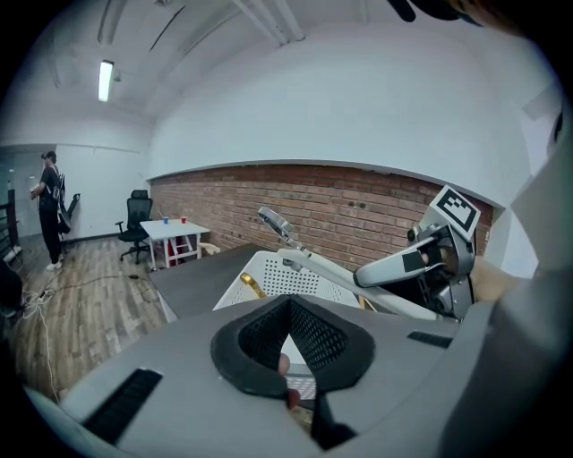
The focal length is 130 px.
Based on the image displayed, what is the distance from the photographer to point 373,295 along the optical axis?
13.6 cm

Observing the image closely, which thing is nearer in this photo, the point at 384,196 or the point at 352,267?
the point at 384,196

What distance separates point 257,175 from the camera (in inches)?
43.06

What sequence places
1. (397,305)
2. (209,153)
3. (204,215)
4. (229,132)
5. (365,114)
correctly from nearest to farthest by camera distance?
(397,305) → (365,114) → (229,132) → (209,153) → (204,215)

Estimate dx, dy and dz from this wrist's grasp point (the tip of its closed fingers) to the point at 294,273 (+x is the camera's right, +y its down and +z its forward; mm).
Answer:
(18, 103, 342)

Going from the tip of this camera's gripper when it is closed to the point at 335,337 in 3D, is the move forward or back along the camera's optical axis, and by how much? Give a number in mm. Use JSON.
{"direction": "back", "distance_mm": 54}

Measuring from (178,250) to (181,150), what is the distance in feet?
4.43

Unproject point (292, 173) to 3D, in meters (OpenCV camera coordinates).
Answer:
(0.044, -0.411, 0.963)

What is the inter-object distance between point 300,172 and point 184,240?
1.39 m

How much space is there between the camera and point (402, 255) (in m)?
0.12

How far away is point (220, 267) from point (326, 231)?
69.9cm

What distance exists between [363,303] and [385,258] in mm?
551

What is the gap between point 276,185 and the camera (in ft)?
3.38

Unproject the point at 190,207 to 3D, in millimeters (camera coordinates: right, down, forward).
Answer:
(-1297, -273, 1593)

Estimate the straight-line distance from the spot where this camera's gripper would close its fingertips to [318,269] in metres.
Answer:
0.07

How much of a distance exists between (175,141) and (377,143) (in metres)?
2.54

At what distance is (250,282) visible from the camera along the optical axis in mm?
255

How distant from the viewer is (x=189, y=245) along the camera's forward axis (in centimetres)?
125.6

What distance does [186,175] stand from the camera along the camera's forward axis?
1.59 m

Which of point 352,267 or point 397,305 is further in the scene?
point 352,267

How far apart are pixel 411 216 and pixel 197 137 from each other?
214.1 cm

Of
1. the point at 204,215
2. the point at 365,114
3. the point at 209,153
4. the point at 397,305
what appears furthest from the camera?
the point at 204,215

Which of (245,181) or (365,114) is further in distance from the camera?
(245,181)

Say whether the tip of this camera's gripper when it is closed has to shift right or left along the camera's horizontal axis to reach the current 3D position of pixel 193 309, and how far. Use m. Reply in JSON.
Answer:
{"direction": "left", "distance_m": 0.322}

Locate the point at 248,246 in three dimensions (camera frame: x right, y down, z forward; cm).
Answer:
(-31.3, 15.1, 108.5)

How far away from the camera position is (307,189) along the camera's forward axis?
930 millimetres

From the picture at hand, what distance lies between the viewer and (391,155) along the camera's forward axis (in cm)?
57.3
